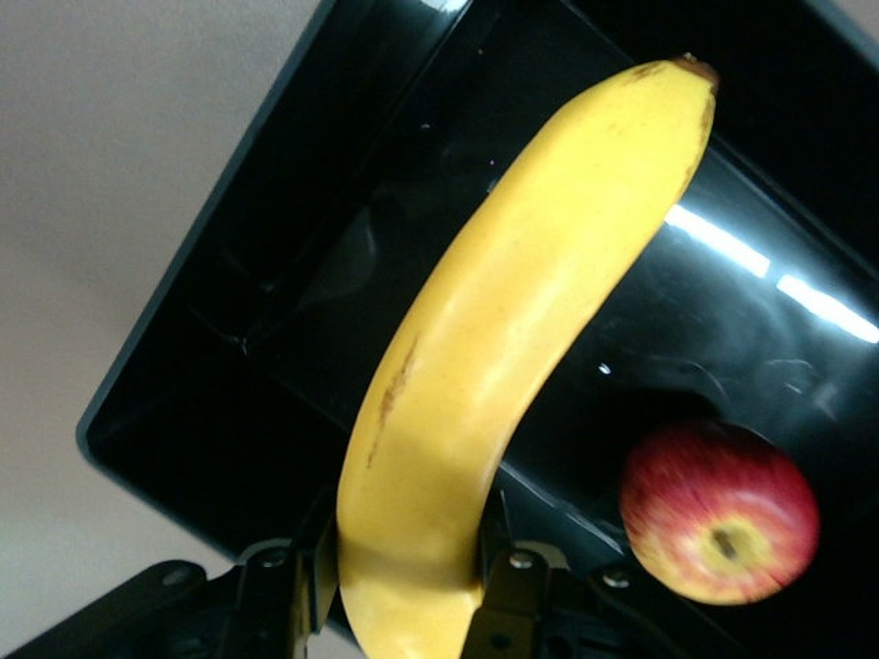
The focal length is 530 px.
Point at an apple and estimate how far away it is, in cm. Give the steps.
Position in the image: (718, 508)
Edge pixels: (719, 422), (719, 604)
Size in pixels = 604 - 422 = 182 px
Actual size ≈ 7.4 cm
Distance from the camera = focal length × actual size / size in pixels = 530 × 7.4 / 182 = 21.5 cm
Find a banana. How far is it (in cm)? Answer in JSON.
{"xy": [584, 198], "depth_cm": 11.4}
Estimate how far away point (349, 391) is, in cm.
28.2
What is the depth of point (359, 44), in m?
0.164
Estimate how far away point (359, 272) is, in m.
0.260
